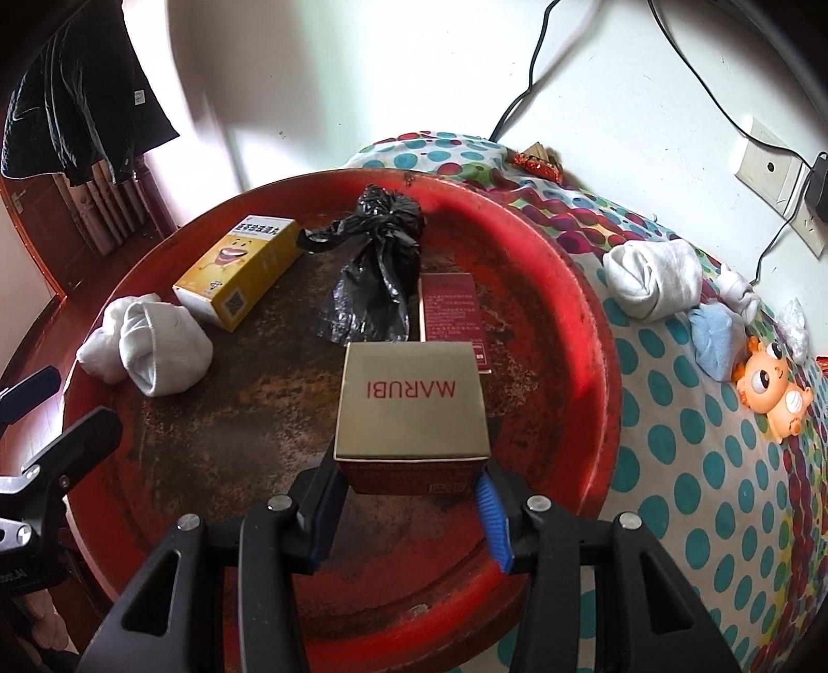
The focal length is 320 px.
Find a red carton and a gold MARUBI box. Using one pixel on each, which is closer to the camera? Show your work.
Red carton: at (451, 311), depth ≈ 14.6 cm
Gold MARUBI box: at (412, 404), depth ≈ 9.4 cm
Depths: 9.4 < 14.6
Answer: gold MARUBI box
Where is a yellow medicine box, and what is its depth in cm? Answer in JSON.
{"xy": [238, 269], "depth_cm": 16.9}
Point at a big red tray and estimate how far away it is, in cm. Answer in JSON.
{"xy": [595, 332], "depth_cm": 12.7}
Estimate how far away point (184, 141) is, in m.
0.699
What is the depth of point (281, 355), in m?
0.170
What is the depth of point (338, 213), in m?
0.253
